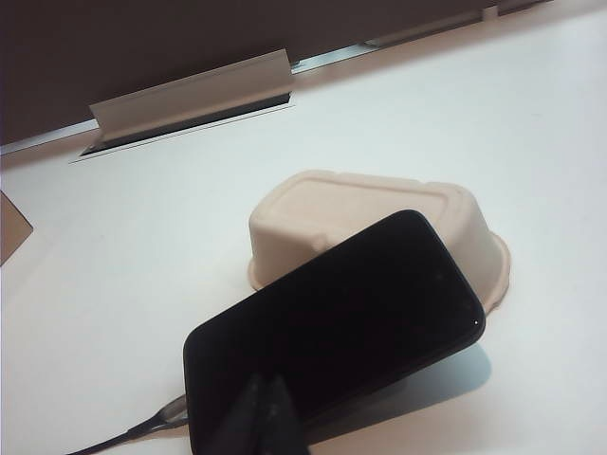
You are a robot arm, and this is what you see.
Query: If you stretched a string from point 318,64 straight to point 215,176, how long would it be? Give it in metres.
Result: 0.353 metres
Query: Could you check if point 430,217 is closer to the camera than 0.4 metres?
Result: yes
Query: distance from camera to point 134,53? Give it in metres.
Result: 0.735 metres
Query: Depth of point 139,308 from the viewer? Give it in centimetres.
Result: 35.0 centimetres
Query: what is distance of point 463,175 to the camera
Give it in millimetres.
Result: 367 millimetres
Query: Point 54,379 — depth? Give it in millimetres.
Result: 311 millimetres
